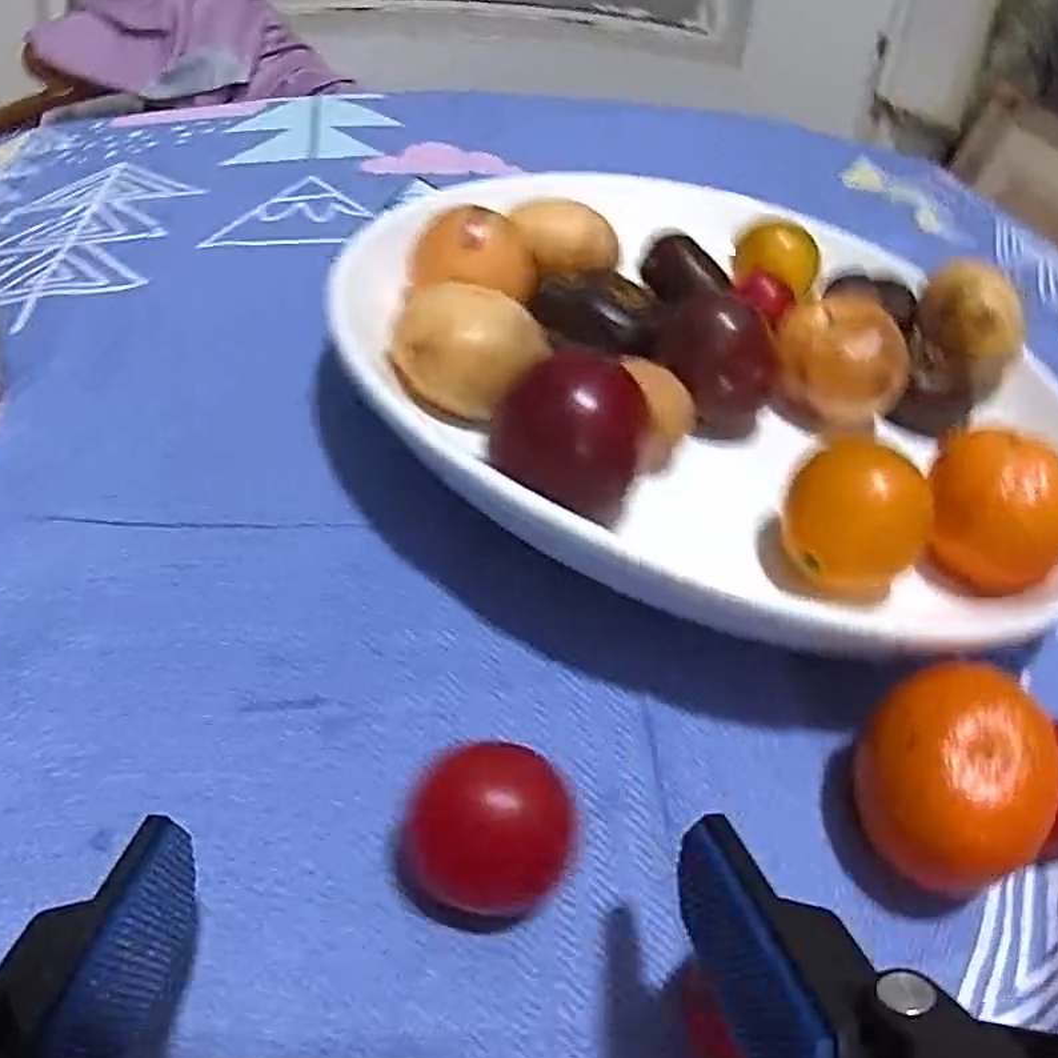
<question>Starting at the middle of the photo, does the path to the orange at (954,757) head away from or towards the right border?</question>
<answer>Towards</answer>
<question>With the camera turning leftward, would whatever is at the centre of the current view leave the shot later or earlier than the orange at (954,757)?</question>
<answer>Later</answer>
